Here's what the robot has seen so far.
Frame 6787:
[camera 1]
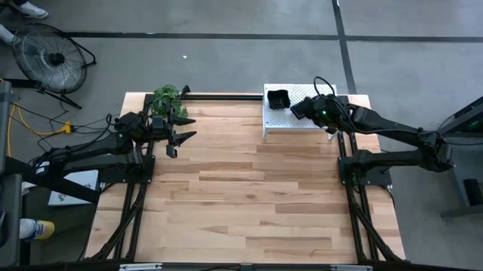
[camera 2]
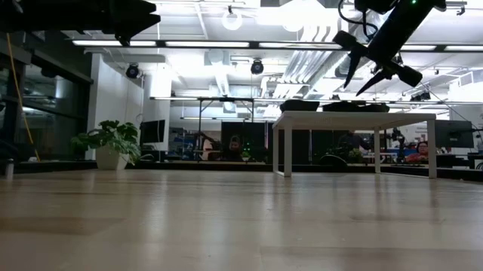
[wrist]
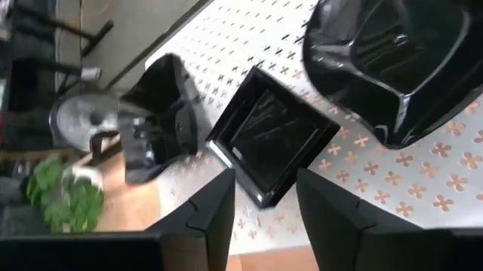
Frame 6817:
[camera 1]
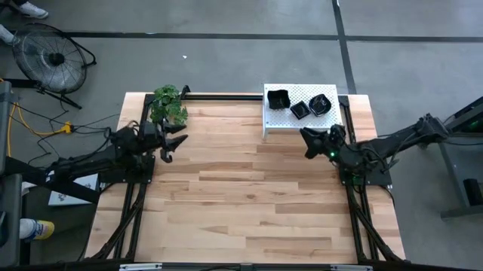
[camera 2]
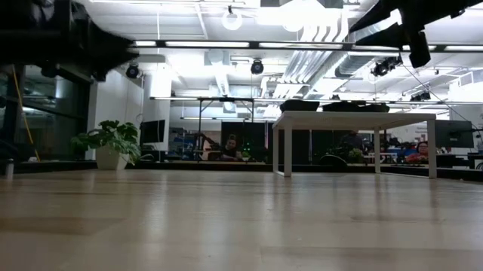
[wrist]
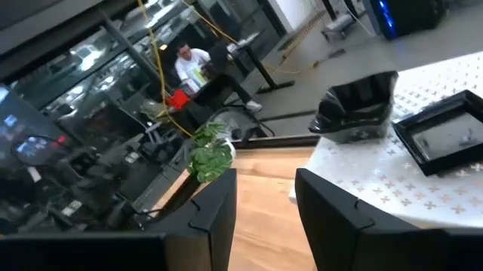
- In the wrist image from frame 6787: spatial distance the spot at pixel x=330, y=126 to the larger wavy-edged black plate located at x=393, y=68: 1.6 in
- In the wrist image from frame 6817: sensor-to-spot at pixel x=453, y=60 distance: 11.1 in
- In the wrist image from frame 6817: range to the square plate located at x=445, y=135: 7.9 in
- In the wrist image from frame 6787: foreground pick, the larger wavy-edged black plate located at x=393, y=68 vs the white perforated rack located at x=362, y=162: the larger wavy-edged black plate
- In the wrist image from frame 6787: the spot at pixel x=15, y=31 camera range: 79.0 in
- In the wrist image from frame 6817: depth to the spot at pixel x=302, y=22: 195.0 in
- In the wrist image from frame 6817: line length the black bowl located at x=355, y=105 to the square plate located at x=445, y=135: 4.7 in
